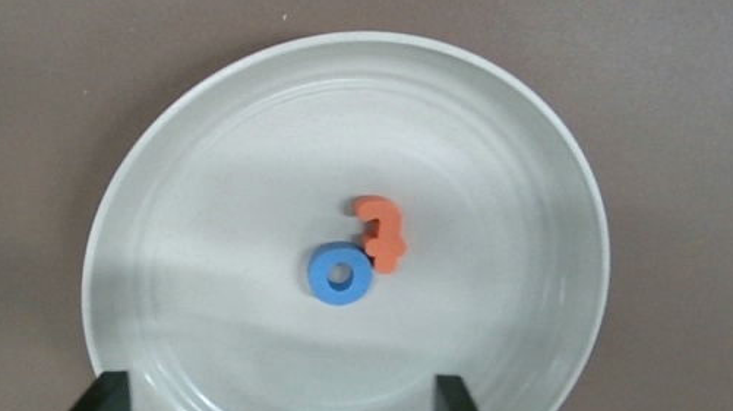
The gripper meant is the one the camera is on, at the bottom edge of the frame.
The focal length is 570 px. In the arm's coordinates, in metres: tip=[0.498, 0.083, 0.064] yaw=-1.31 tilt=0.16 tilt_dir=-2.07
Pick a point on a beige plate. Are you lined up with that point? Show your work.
Beige plate: pixel (218, 212)
Spot straight below the gripper: (276, 298)
Offset right in the picture ≈ -0.021 m
Offset up in the picture ≈ 0.038 m
Picture right, in the arm's axes = (cos(yaw), sin(yaw)) = (cos(-1.31), sin(-1.31)) = (0.258, -0.966)
Picture up, in the arm's axes = (-sin(yaw), cos(yaw)) = (0.966, 0.258)
Move = offset right · picture right + offset up · picture up = -0.021 · (0.258, -0.966) + 0.038 · (0.966, 0.258) = (0.031, 0.030) m
Target = tip + move = (0.498, 0.083) + (0.031, 0.030) = (0.529, 0.113) m
Distance to move = √(0.031² + 0.030²) = 0.043 m
Lined up (within 0.02 m)? 0.043 ≥ 0.02, so no
